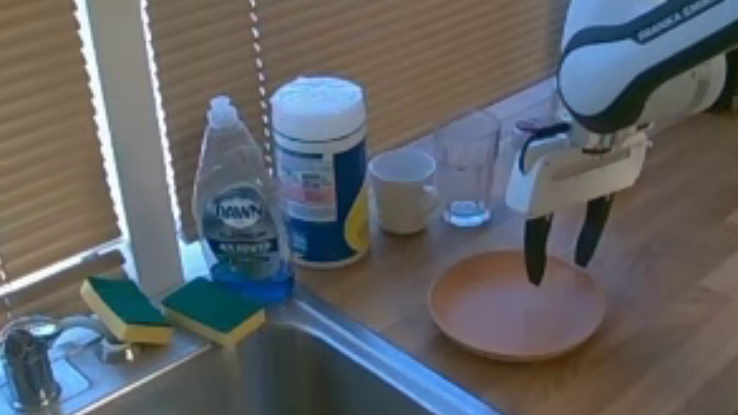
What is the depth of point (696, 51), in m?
0.84
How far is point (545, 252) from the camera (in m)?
1.12
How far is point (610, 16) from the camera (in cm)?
100.3
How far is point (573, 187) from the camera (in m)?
1.09
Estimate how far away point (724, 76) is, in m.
0.98
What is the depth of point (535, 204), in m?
1.05
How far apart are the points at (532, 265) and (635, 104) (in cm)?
28.6
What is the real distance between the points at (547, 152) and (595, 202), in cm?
15.0
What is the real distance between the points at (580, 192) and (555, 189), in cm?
4.7
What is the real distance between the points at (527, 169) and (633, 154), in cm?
17.1
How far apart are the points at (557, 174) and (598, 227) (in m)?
0.13
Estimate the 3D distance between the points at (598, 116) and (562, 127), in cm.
14.3
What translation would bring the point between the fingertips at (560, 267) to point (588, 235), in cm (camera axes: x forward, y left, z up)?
1.0, -3.4, 3.8
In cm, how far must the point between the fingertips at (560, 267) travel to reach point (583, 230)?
5.4
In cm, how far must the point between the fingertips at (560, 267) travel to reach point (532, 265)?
5.4
